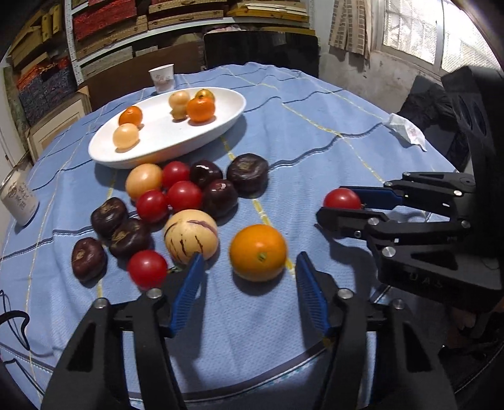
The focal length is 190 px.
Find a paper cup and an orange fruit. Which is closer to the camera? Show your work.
Paper cup: at (161, 76), depth: about 40.8 cm
Orange fruit: at (258, 249), depth: about 10.5 cm
Comparison: 10.5 < 40.8
Closer: orange fruit
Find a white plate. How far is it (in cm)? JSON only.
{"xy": [165, 138], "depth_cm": 24.9}
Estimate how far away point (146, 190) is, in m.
0.167
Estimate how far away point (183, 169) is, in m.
0.176
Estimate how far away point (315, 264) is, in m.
0.131
